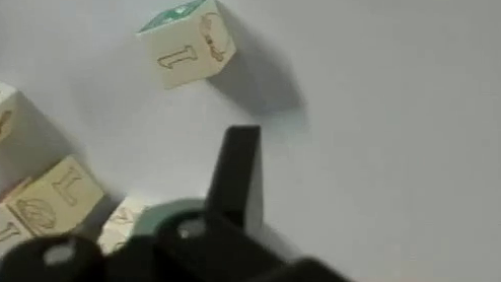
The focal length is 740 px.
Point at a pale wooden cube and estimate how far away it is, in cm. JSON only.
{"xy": [186, 39], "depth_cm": 34.0}
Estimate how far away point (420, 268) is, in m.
0.41
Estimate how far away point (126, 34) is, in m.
0.38
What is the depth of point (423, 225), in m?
0.39
